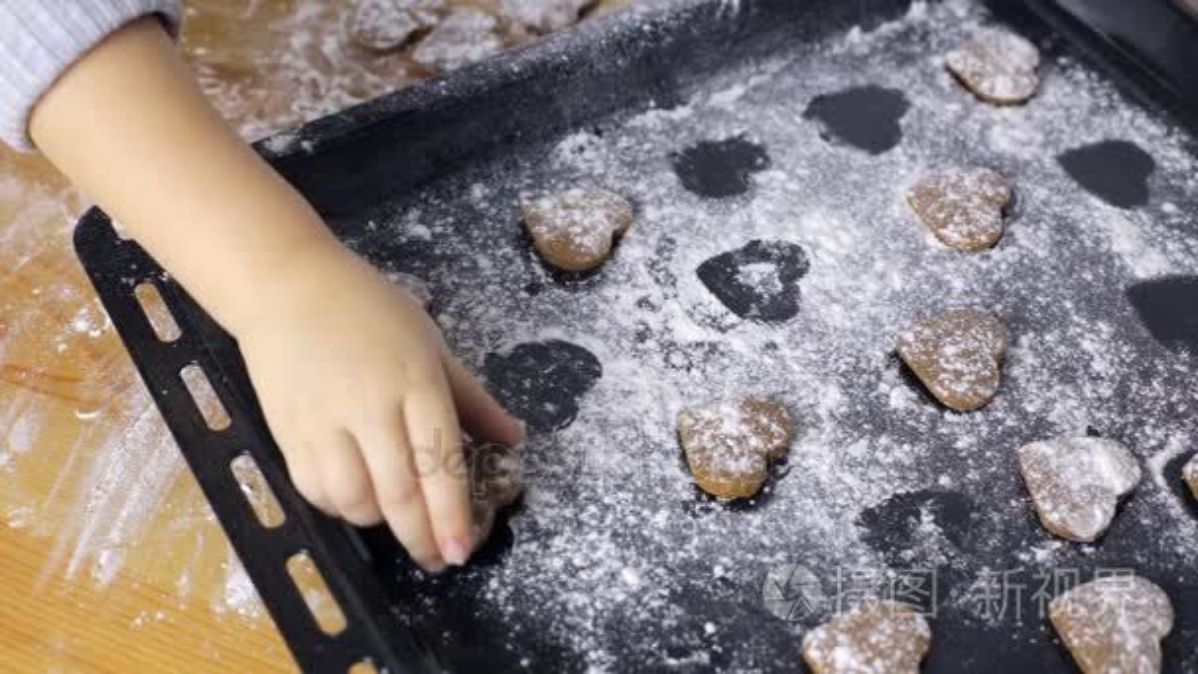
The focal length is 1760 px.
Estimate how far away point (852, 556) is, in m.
0.632
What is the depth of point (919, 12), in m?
0.828
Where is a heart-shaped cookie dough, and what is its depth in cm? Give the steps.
Pixel: (1078, 483)
Edge pixels: (1023, 479), (1137, 483)
Apparent span = √((1137 - 1023)² + (483 - 479)²) = 114 px
Real span ≈ 4.2 cm
Distance = focal length × real span / apparent span = 1760 × 4.2 / 114 = 64.8 cm
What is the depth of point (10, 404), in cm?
68.4
